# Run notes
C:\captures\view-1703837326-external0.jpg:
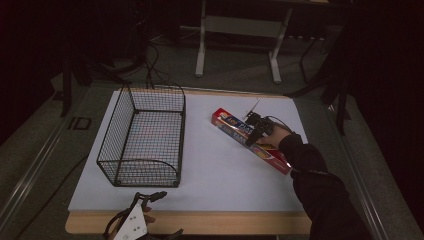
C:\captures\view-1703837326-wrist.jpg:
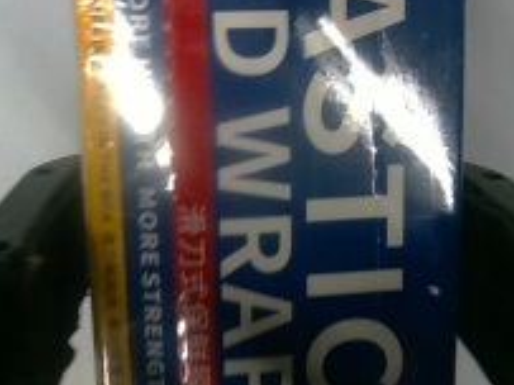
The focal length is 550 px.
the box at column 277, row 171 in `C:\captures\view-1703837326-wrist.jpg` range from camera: 0.071 m
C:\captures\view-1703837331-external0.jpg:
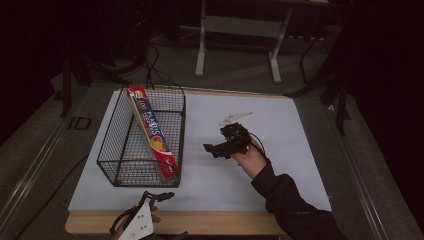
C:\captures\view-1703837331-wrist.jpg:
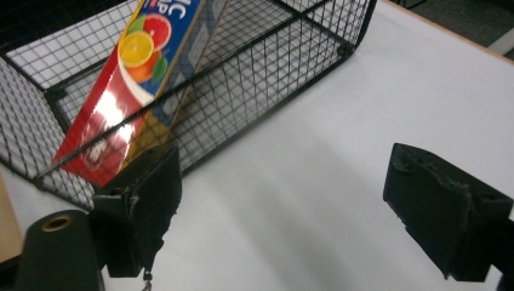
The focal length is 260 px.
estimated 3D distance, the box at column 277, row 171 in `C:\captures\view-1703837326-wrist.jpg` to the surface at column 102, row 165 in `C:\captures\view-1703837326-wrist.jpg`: 0.022 m
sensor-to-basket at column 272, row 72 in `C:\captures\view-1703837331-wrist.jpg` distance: 0.307 m
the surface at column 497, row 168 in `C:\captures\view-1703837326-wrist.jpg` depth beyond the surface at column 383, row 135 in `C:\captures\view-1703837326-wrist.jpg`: 0.062 m
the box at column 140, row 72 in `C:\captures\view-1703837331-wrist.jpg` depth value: 0.205 m
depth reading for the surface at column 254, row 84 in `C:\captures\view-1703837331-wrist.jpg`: 0.300 m
